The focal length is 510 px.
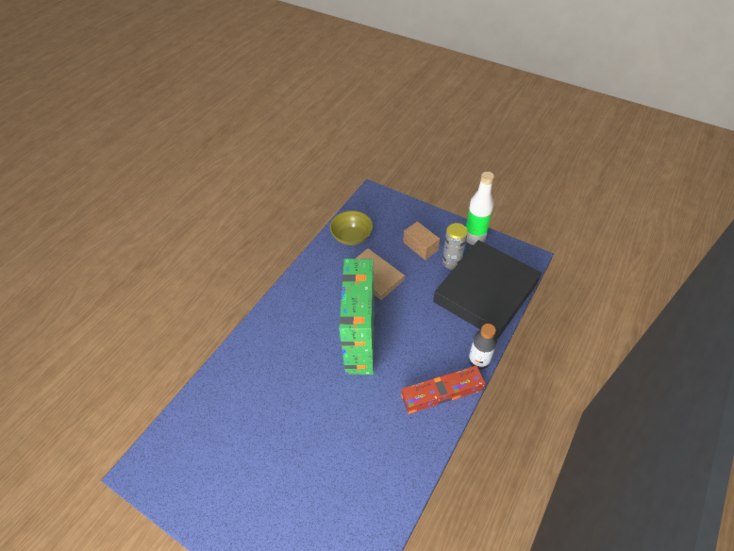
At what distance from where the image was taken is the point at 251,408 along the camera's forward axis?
117.0cm

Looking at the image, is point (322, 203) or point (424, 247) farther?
point (322, 203)

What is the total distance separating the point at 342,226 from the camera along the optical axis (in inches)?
58.42

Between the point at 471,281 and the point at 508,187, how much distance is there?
149.3 cm

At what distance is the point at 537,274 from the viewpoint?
4.315 feet

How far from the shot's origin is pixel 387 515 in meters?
1.026

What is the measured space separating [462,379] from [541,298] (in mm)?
1206

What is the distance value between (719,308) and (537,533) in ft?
3.567

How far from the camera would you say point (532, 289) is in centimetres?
132.9

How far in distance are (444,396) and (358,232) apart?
55.4cm

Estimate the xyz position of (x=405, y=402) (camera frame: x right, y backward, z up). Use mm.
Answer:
(86, -1149, -283)

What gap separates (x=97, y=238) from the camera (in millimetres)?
2517

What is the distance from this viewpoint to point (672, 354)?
1.067m

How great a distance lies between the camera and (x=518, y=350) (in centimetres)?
208.0

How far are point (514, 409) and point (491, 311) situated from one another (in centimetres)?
83.6

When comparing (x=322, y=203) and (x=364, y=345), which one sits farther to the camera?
(x=322, y=203)

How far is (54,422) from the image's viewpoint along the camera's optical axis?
1.954 m

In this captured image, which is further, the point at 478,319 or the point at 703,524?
the point at 478,319

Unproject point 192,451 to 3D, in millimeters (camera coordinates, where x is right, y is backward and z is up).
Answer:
(-377, -1114, -381)

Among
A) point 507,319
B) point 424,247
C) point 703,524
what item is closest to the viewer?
point 703,524

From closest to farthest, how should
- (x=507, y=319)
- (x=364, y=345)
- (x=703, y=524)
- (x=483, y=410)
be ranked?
(x=703, y=524) < (x=364, y=345) < (x=507, y=319) < (x=483, y=410)

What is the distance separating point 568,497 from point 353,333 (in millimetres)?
858

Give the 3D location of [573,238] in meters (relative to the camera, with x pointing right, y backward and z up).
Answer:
(0.973, -2.427, 0.176)
